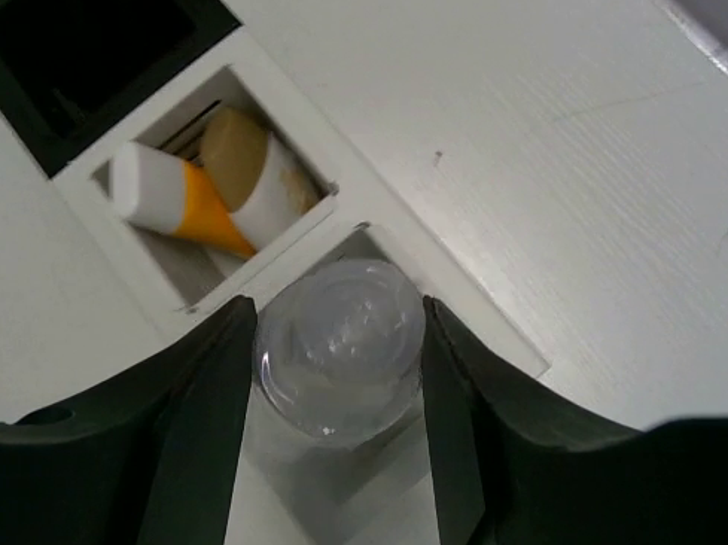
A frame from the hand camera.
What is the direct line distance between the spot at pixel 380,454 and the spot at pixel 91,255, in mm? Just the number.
256

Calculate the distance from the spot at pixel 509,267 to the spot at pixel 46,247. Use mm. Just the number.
297

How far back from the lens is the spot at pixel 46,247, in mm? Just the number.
380

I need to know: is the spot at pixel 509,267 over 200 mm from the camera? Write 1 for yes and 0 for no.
1

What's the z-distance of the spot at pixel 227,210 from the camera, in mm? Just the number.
261

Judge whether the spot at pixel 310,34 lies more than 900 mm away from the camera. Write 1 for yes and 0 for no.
0

